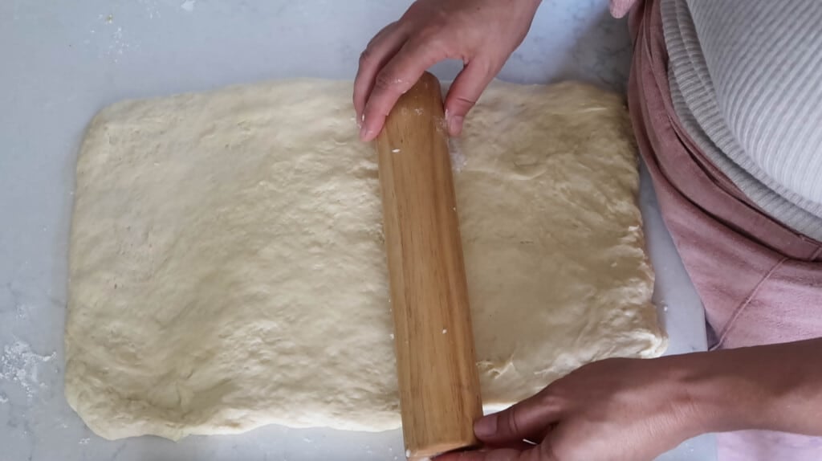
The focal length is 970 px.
The range from the camera to the wooden rolling pin is 700 millimetres.
The camera is separated from the dough at pixel 307,269 by 763 millimetres.
Point 732,2 appears at a camera distance of 682 millimetres.
The straight-line distance between point 732,2 and the dough at pixel 307,269 is 371 millimetres.
distance from point 66,262 to the wooden rolling pin at pixel 425,276 is roughly 324 millimetres
Point 655,233 has a depth from the camera of 813 millimetres.
